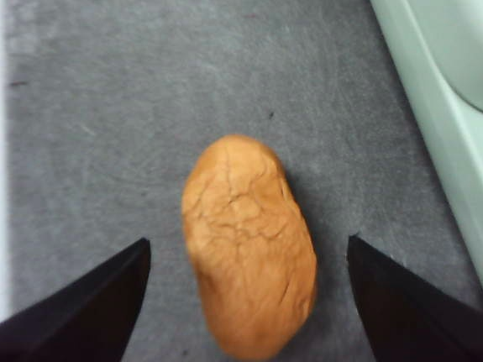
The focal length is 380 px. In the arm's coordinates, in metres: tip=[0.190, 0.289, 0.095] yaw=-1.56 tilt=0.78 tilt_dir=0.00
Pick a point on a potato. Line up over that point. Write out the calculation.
Potato: pixel (249, 288)
Spot straight below the gripper: (250, 260)
Gap right in the picture ≈ 0.000 m
Gap up in the picture ≈ -0.010 m
Picture right, in the arm's axes = (cos(yaw), sin(yaw)) = (cos(-1.56), sin(-1.56)) = (0.011, -1.000)
Picture up, in the arm's axes = (-sin(yaw), cos(yaw)) = (1.000, 0.011)
Move = gap right × picture right + gap up × picture up = 0.000 × (0.011, -1.000) + (-0.010) × (1.000, 0.011) = (-0.010, 0.000) m
Target = tip + move = (0.190, 0.289) + (-0.010, 0.000) = (0.180, 0.289) m
Length of the move = √((-0.010)² + 0.000²) = 0.010 m
Already lined up (within 0.02 m)? 0.010 < 0.02, so yes
